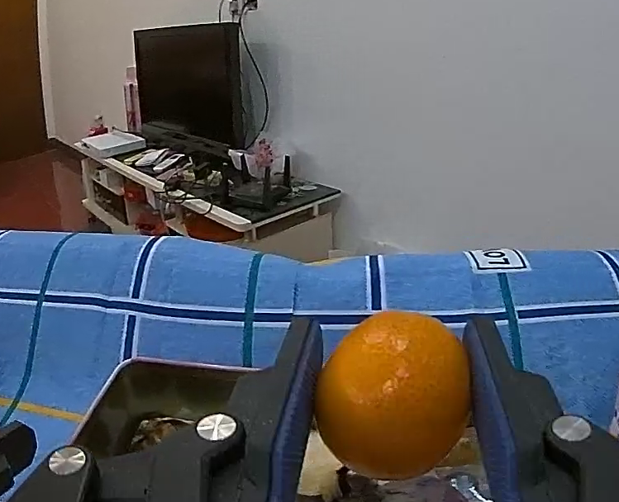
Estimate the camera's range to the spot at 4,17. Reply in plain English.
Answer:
Roughly 345.8 cm.
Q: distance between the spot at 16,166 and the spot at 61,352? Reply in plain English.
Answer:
Close to 422.1 cm.
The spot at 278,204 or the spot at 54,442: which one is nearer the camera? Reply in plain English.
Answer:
It looks like the spot at 54,442 is nearer.
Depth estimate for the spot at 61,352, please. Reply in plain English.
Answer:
About 30.7 cm from the camera.
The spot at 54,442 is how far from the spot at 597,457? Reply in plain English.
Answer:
approx 28.6 cm
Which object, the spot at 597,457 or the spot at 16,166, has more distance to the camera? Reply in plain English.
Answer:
I'd go with the spot at 16,166.
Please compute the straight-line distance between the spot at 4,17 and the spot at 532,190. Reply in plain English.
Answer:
434.7 cm
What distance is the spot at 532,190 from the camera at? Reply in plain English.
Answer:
The camera is 115.6 cm from the spot at 532,190.
